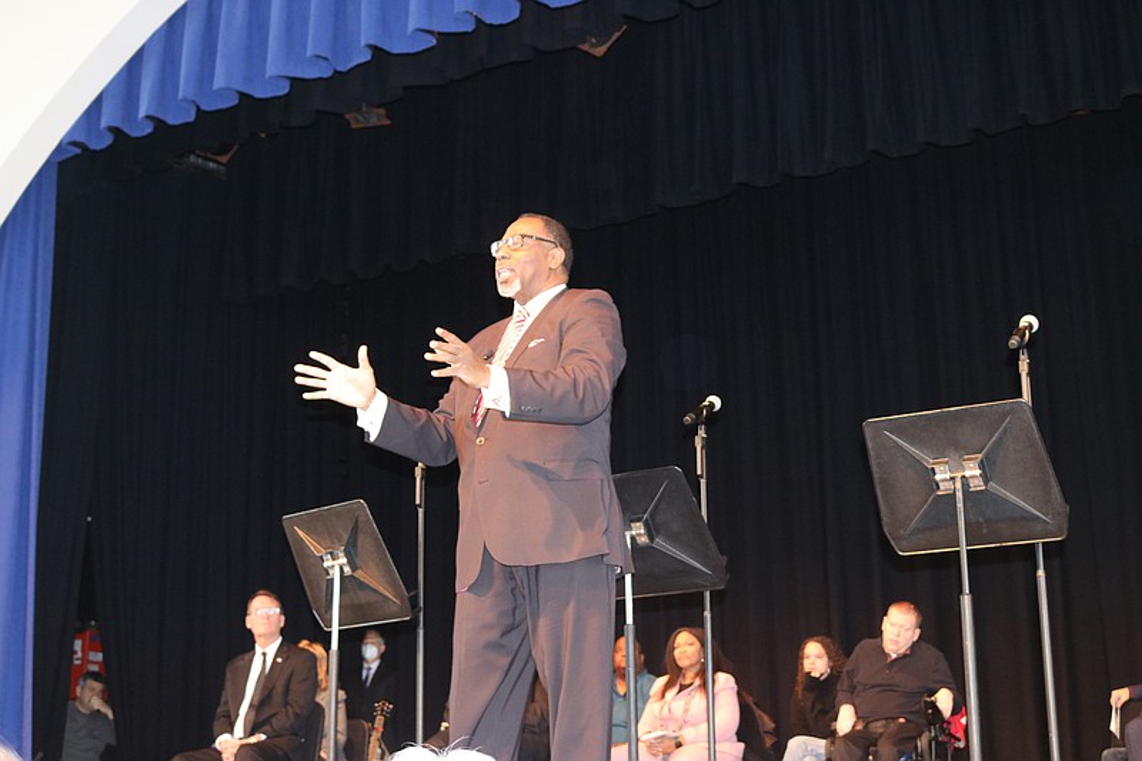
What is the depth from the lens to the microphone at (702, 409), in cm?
488.7
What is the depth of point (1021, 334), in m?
4.041
